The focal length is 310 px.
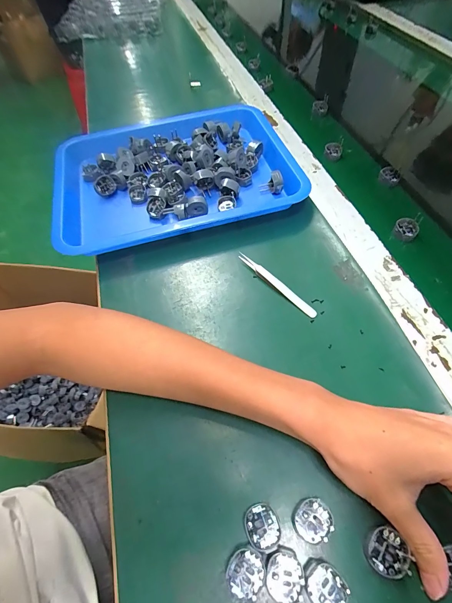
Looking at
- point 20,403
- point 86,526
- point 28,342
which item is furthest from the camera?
point 20,403

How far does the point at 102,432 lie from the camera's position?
2.104 ft

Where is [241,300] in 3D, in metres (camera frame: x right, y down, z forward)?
(0.018, -0.001, 0.341)

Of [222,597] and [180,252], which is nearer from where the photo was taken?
[222,597]

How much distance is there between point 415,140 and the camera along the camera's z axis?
1127mm

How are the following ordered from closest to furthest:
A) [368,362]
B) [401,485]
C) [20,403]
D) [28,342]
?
[401,485] → [28,342] → [368,362] → [20,403]

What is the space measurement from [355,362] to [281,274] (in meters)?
0.13

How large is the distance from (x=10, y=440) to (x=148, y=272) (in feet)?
1.96

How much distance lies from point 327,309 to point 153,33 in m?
0.95

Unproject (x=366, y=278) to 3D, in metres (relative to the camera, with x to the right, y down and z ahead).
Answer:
(0.154, -0.025, 0.336)

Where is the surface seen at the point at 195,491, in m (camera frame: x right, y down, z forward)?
(-0.024, 0.151, 0.245)

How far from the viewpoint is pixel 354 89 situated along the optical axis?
1.06 meters

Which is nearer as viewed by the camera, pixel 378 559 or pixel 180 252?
pixel 378 559

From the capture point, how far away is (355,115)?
3.798 ft

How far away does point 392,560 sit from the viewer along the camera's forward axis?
0.683 ft

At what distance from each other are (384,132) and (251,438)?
4.737 feet

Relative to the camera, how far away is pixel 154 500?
0.24m

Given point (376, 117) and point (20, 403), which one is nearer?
point (20, 403)

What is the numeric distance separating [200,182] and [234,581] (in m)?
0.42

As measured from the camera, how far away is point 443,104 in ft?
3.32

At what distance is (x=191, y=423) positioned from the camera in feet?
0.89

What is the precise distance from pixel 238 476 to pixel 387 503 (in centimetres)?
10.8

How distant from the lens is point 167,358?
24.6 centimetres
